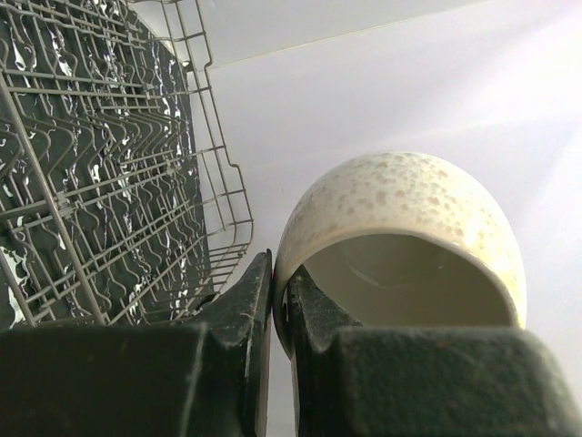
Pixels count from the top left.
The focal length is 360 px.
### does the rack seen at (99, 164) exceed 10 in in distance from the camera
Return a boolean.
true

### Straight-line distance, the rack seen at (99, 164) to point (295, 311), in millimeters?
399 mm

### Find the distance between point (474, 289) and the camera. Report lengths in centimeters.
13.8 cm

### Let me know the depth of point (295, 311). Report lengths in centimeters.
9.3 cm

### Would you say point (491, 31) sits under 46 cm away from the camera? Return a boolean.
false

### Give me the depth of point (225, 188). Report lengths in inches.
27.6 in

